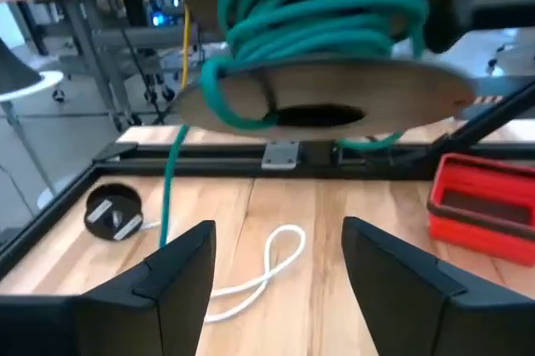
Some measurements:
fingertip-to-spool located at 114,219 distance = 33.5 centimeters
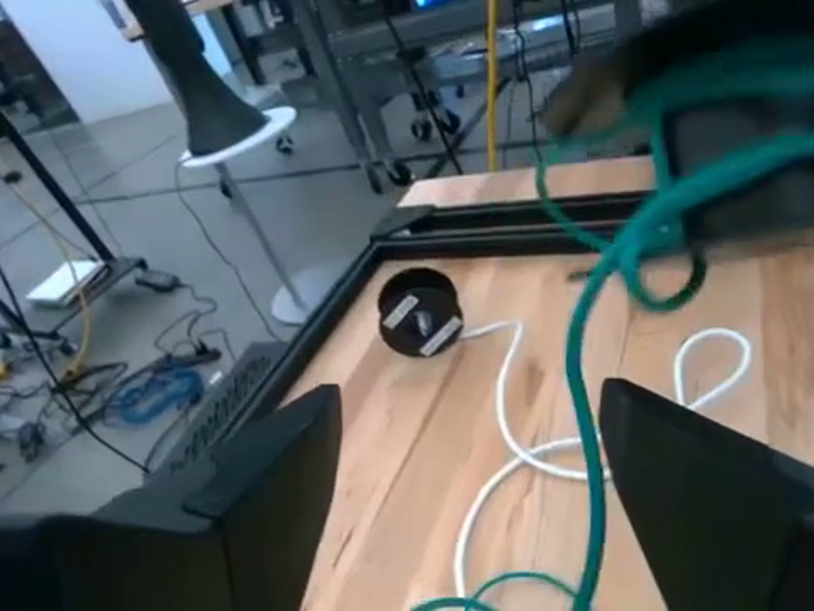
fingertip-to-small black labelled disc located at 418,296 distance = 32.0 centimeters
